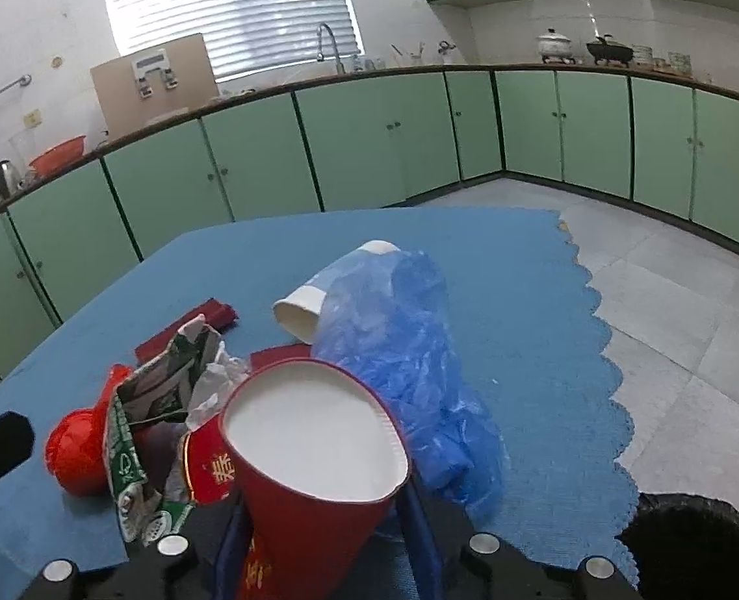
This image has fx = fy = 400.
Which one's nearer, the blue tabletop at [522, 288] or the crumpled blue plastic bag at [405, 373]? Answer: The crumpled blue plastic bag.
Tell me which of the spot at pixel [186, 77] and the spot at pixel [386, 431] is more distant from the lens. Answer: The spot at pixel [186, 77].
Depth comparison between the spot at pixel [226, 228] and the spot at pixel [60, 493]: which is farther? Answer: The spot at pixel [226, 228].
How much further away from here is the spot at pixel [21, 518] than the spot at pixel [99, 582]? No need to be exact. Answer: 10 cm.
Say whether the spot at pixel [357, 400] is located less than 26 cm from the camera that shot this. Return a boolean. Answer: True
I want to know how far the spot at pixel [186, 77] is from the crumpled blue plastic bag at [405, 373]. No need to be exact. Answer: 194 cm.
Distance from the spot at pixel [386, 431] to the blue tabletop at [522, 288]? No need to be exact. Answer: 20 cm.
How far is the spot at pixel [357, 400] away from the spot at pixel [60, 493]? No need to be exact. Answer: 21 cm.
